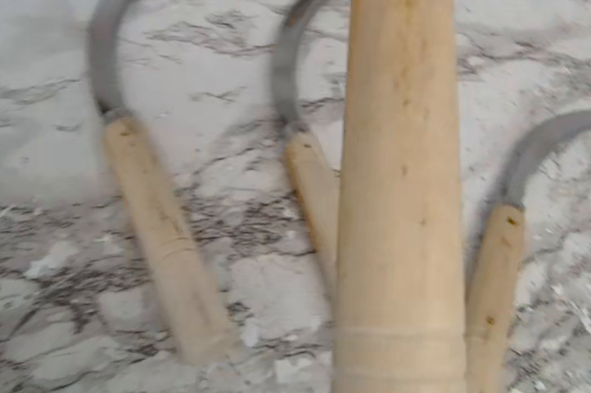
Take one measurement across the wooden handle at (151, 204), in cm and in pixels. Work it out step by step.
Actual size ≈ 12.7 cm
Edge pixels: (117, 117), (212, 358)
Apparent size = √((212 - 117)² + (358 - 117)²) = 259 px
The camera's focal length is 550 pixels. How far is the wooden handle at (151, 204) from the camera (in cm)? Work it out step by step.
Distance = focal length · actual size / apparent size = 550 · 12.7 / 259 = 27.0 cm
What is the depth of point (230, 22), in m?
0.374
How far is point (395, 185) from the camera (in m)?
0.084
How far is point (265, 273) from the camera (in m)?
0.278
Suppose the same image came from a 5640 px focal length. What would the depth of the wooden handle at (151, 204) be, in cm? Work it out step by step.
Distance = focal length · actual size / apparent size = 5640 · 12.7 / 259 = 276.6 cm
